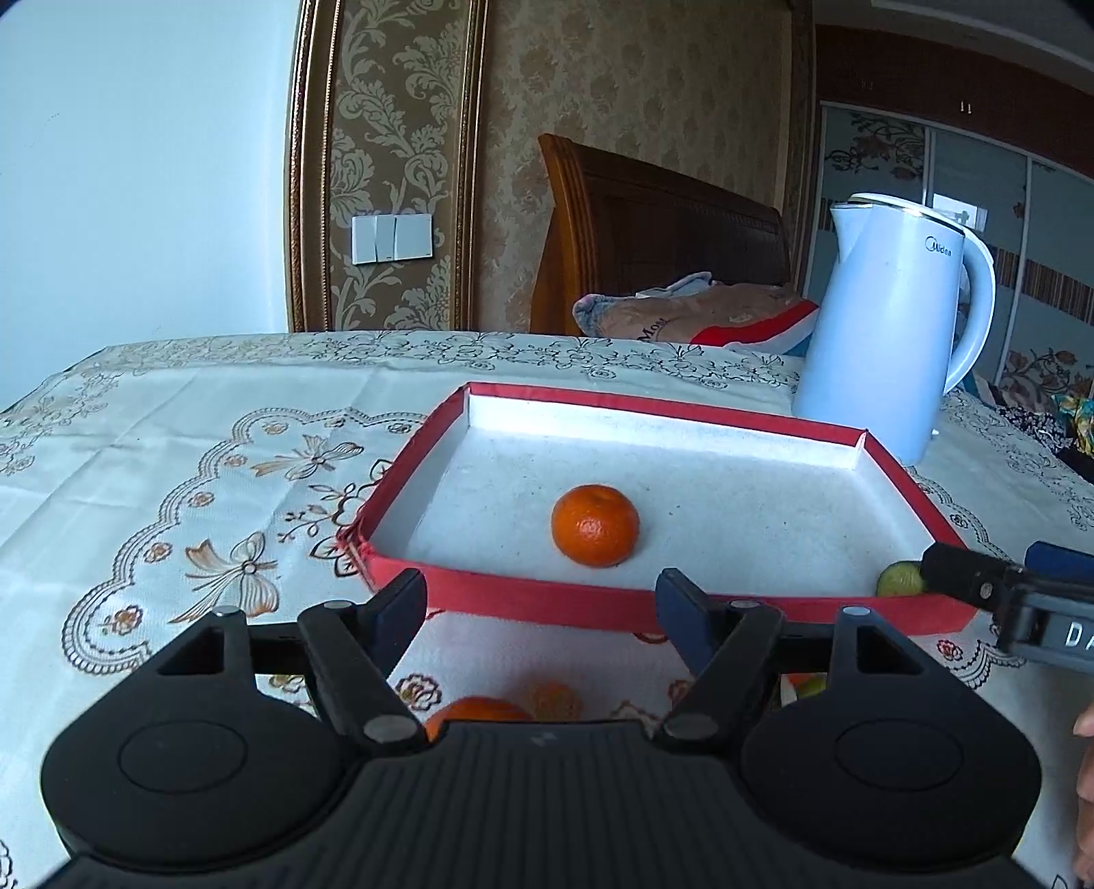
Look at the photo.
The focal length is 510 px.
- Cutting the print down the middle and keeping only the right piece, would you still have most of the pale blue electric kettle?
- yes
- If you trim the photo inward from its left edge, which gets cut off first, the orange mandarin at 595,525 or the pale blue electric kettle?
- the orange mandarin
